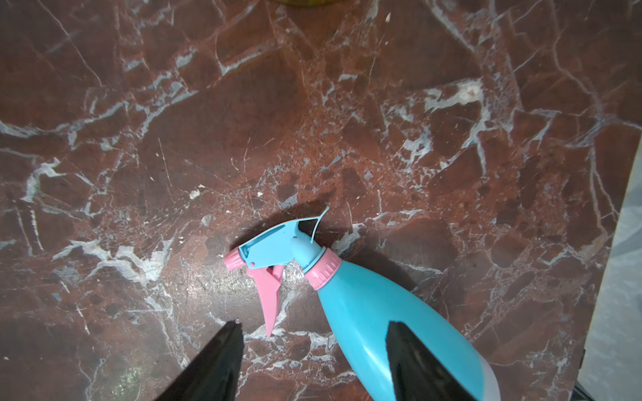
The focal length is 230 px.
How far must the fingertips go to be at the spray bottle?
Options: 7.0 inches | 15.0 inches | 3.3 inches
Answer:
3.3 inches
